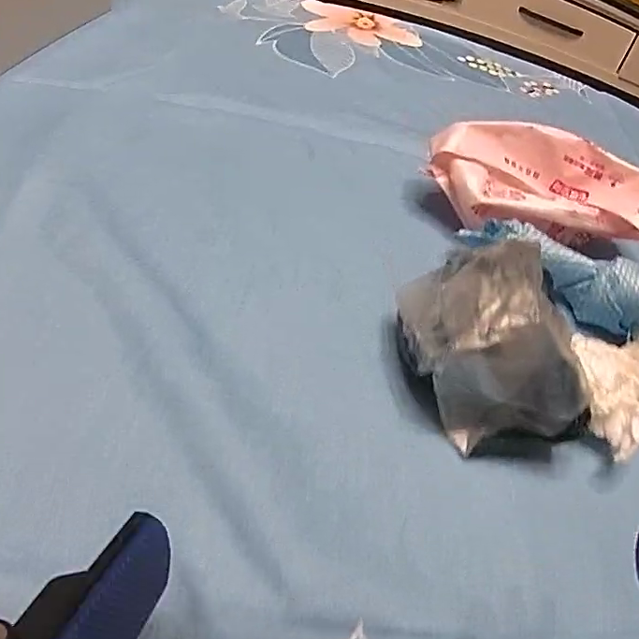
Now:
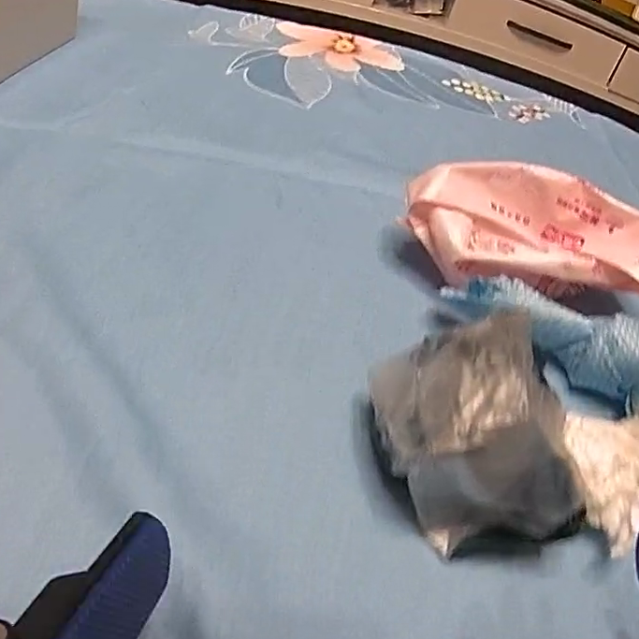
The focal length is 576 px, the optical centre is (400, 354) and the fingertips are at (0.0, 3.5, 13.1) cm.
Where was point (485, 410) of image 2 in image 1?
[501, 313]
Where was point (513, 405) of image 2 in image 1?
[525, 311]
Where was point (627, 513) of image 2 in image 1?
[628, 424]
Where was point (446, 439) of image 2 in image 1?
[468, 338]
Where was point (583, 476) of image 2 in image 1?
[588, 383]
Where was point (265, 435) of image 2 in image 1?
[303, 344]
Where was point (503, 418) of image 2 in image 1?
[517, 321]
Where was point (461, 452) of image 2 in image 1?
[481, 349]
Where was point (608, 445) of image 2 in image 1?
[610, 364]
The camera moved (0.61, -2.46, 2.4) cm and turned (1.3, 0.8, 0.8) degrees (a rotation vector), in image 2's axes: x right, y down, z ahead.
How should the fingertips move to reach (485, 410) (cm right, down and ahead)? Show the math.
In image 1: (501, 313)
Lens distortion: small
With the camera's turn undone = (501, 313) rotated by (-1.3, -0.8, -0.8) degrees = (492, 325)
Disparity in y = 325 - 410 = -85 px
Pixels from centre = 325 - 354 = -29 px
Depth = (focal length × move down - pixels from centre × move ahead) / disparity = (576 × (-2.46) - (-29) × 2.4) / (-85) = (-1416.96 - (-69.6)) / (-85) = -1347.36 / (-85) = 15.9 cm
Right of the camera = (x - centre x) × depth / focal length = (485 - 400) × 15.9 / 576 = 2.3 cm
Down from the camera = (y - centre y) × depth / focal length = (410 - 354) × 15.9 / 576 = 1.5 cm
From the fingertips = (right, down, depth) - fingertips = (2.3, 1.5, 15.9) - (0.0, 3.5, 13.1) = (2.3, -2.0, 2.8) cm
Would closing now pinch that exact spot? no
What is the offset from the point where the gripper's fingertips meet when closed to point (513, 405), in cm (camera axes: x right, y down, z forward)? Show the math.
In image 1: (525, 311)
Lens distortion: small
With the camera's turn undone = (525, 311) rotated by (-1.3, -0.8, -0.8) degrees = (516, 323)
Disparity in y = 323 - 405 = -82 px
Pixels from centre = 323 - 354 = -31 px
Depth = (focal length × move down - pixels from centre × move ahead) / disparity = (576 × (-2.46) - (-31) × 2.4) / (-82) = (-1416.96 - (-74.4)) / (-82) = -1342.56 / (-82) = 16.4 cm
Right of the camera = (x - centre x) × depth / focal length = (513 - 400) × 16.4 / 576 = 3.2 cm
Down from the camera = (y - centre y) × depth / focal length = (405 - 354) × 16.4 / 576 = 1.5 cm
From the fingertips = (right, down, depth) - fingertips = (3.2, 1.5, 16.4) - (0.0, 3.5, 13.1) = (3.2, -2.0, 3.3) cm
Would closing now pinch that exact spot? no
